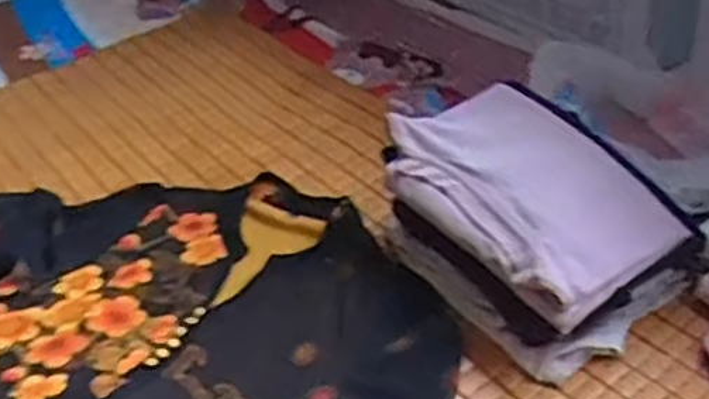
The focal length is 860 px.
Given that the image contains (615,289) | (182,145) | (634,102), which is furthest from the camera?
(182,145)

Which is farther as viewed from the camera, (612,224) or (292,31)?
(292,31)

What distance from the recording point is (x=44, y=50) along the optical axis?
4.865 feet

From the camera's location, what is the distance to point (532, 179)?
846mm

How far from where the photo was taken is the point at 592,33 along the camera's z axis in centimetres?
124.7

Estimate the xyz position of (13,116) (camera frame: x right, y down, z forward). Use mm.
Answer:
(-516, -126, 1308)

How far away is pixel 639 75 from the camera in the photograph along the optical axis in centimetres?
111.6

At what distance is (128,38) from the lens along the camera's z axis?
4.914 feet

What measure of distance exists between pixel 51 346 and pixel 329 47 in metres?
0.700

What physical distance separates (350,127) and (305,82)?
168 millimetres

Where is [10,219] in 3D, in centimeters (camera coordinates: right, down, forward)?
(-41.7, 2.4, 105.1)

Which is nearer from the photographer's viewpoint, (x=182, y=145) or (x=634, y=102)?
(x=634, y=102)

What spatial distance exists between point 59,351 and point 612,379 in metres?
0.564

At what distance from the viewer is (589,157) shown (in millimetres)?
898

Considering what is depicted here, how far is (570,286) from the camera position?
2.489 ft

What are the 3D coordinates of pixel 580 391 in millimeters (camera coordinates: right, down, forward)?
(211, 180, 806)

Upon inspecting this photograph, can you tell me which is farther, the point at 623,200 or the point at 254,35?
the point at 254,35

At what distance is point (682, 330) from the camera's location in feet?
2.799

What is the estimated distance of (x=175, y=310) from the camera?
96.9cm

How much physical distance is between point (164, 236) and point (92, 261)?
0.297 ft

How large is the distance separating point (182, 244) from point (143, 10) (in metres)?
0.709

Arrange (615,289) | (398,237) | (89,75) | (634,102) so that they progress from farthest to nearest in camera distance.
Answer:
1. (89,75)
2. (634,102)
3. (398,237)
4. (615,289)

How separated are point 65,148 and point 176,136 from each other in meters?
0.158
